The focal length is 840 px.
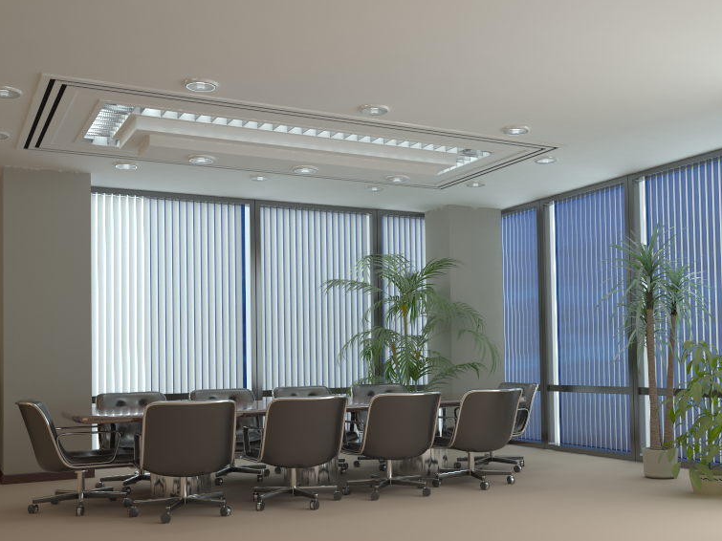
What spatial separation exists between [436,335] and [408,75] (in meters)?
5.38

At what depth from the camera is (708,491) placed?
252 inches

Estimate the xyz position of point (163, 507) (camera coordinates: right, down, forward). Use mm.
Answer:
(-1542, 1846, 6557)

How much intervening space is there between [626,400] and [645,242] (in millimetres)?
1719

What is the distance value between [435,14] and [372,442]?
3355 mm

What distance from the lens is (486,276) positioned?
422 inches

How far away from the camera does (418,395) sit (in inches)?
261

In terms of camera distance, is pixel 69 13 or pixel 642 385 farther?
pixel 642 385

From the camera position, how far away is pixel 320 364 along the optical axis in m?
10.4

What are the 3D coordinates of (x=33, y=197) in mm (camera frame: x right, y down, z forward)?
(-3172, -700, 8477)

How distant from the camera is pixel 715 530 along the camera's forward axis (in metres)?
5.13

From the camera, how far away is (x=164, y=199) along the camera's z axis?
978 centimetres

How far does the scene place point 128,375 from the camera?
9.45 m

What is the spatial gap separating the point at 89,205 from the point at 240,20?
436cm

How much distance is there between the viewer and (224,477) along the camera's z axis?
26.8 ft

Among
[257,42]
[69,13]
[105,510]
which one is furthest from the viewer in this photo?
[105,510]

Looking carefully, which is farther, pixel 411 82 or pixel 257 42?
pixel 411 82

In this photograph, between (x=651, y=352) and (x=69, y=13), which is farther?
(x=651, y=352)

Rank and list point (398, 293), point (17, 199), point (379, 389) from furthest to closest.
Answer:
point (398, 293), point (379, 389), point (17, 199)

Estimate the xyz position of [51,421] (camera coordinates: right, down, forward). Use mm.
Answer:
(-2285, 1124, 6310)

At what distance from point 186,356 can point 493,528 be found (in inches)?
206

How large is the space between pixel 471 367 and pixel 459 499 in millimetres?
3471

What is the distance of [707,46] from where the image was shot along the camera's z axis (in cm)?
527
